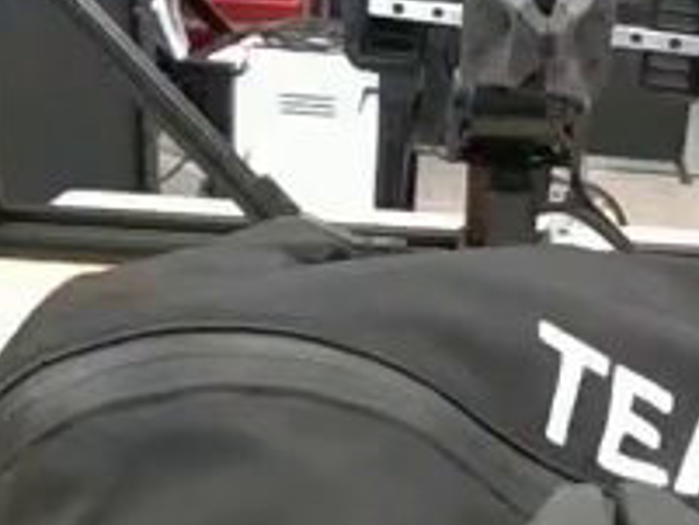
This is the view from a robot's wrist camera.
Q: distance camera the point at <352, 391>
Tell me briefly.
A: I'd say 25.3 cm.
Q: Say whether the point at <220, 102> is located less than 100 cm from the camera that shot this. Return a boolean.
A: False
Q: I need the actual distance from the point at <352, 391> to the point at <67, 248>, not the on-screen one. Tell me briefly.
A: About 56.7 cm.
